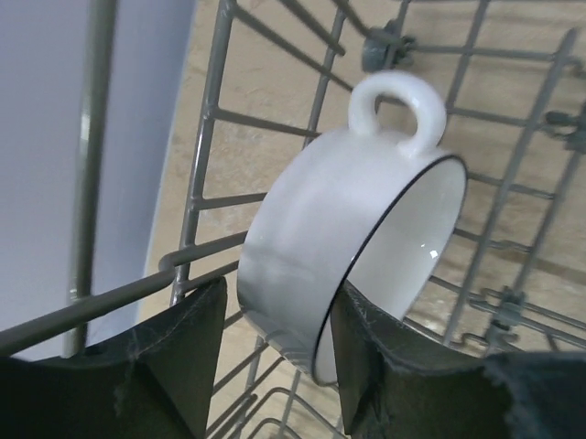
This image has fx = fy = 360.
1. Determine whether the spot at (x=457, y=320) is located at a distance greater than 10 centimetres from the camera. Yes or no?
Yes.
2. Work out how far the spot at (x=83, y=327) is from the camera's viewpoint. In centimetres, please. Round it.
8 centimetres.
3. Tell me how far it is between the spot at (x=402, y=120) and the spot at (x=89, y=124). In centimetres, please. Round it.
21 centimetres.
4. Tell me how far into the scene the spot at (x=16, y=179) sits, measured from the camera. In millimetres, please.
251 millimetres.
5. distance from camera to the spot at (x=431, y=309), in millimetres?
244 millimetres.
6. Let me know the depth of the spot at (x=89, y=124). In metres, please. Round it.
0.07 metres.
